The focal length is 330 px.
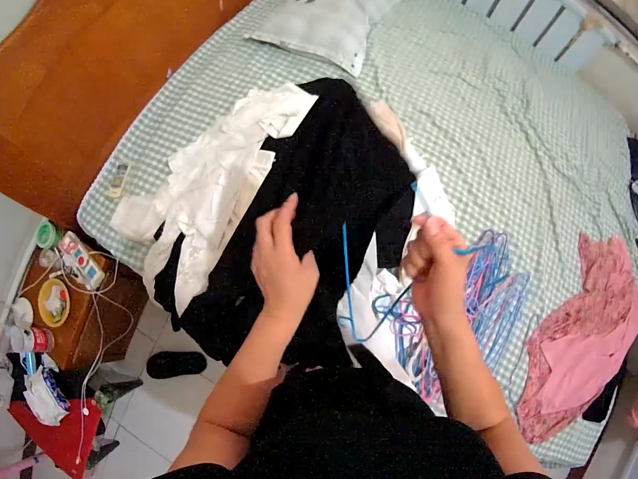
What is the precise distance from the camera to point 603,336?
31.95 inches

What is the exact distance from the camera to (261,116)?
33.48 inches

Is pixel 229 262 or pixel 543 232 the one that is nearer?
pixel 229 262

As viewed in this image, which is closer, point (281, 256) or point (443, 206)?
point (281, 256)

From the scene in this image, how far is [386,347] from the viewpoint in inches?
33.20

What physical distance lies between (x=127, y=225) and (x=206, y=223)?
11.03 inches

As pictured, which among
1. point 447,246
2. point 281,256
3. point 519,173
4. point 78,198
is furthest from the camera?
point 519,173

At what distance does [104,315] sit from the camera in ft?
2.97

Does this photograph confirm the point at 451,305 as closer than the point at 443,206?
Yes

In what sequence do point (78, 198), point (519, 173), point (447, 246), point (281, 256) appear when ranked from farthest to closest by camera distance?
point (519, 173) → point (78, 198) → point (281, 256) → point (447, 246)

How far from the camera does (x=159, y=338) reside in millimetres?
1282

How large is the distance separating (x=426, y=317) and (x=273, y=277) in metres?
0.19

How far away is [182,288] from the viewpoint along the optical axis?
80.7 centimetres

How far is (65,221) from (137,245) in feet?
1.08

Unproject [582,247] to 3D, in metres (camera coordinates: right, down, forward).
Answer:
(0.966, 0.028, 0.902)

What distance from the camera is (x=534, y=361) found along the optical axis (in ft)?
2.69

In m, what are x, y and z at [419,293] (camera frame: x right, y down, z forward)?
(0.116, 0.062, 0.360)

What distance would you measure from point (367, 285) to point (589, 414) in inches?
40.92

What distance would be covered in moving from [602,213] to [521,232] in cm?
49.6

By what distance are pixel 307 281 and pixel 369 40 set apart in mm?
1097

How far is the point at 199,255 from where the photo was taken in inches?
31.77

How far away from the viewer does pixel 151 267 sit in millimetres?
824

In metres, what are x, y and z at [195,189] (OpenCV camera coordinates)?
(-0.340, -0.136, 0.843)
